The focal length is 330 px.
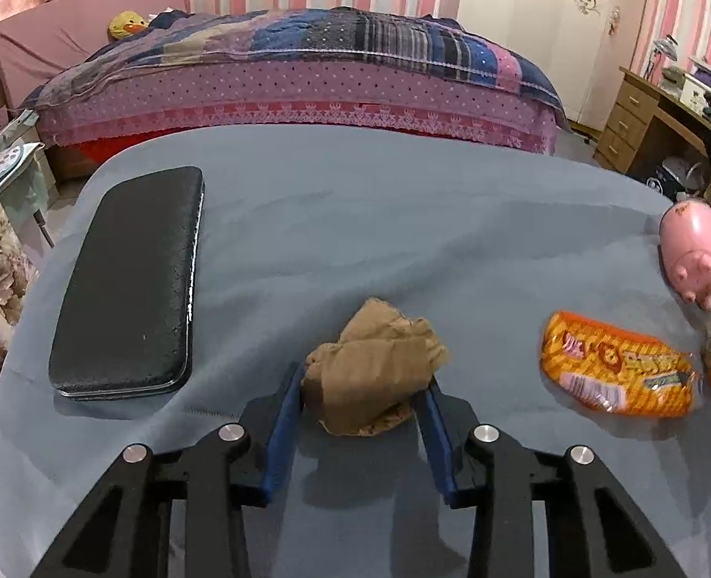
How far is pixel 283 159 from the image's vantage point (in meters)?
0.225

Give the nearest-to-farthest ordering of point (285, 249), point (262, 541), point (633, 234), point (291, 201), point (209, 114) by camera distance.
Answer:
point (262, 541)
point (285, 249)
point (291, 201)
point (633, 234)
point (209, 114)

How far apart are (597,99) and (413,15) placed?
1.665 metres

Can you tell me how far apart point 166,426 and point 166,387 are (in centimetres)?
1.7

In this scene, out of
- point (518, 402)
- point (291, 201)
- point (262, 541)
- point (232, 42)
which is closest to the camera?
point (262, 541)

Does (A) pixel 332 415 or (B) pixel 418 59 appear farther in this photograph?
(B) pixel 418 59

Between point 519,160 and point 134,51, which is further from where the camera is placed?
point 134,51

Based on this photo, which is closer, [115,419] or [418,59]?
[115,419]

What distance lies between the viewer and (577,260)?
191 millimetres

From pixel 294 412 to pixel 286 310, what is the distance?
0.058 m

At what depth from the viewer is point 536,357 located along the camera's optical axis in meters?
0.144

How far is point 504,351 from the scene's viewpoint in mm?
146

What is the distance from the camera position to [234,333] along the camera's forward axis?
0.449ft

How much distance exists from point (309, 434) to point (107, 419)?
0.091 metres

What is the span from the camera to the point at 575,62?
164.0 centimetres

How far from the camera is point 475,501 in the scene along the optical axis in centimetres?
6.2

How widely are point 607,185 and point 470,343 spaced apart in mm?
285

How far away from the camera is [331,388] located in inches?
3.91

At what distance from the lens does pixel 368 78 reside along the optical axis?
2.740 ft

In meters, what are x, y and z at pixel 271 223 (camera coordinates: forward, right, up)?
(0.182, -0.048, 0.037)

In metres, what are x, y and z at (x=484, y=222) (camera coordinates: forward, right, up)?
(0.194, 0.081, 0.042)

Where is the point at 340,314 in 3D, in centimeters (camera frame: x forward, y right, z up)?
(14.5, -0.7, -1.1)

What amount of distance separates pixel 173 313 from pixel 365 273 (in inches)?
3.63
